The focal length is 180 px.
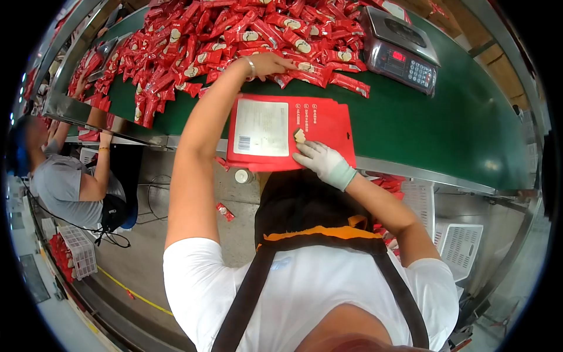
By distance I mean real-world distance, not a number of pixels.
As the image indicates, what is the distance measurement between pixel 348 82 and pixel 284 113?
0.235 m

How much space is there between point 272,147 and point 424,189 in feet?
2.965

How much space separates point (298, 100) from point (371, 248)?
42.9 centimetres

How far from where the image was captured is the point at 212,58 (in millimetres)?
438

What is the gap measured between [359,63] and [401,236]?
0.552 m

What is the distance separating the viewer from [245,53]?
441mm

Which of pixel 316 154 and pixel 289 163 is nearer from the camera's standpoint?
pixel 316 154

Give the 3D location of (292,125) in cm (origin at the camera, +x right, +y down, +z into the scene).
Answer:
(3.4, -14.1, 49.6)

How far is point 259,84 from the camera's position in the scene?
506 mm

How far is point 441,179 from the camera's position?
49.5 cm

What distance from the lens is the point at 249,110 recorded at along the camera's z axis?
47.0 cm

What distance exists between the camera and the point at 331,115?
1.620ft

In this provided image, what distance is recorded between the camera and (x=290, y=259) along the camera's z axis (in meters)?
0.250

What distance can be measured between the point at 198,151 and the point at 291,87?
0.352 m

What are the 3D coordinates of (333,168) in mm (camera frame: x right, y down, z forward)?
(120, -18, 399)

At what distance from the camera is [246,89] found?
0.510 m

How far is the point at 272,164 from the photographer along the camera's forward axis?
0.467 m

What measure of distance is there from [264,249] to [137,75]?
0.843m

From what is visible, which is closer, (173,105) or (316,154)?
(316,154)

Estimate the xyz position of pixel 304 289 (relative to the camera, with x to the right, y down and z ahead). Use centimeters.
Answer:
(2.9, 13.9, 18.9)
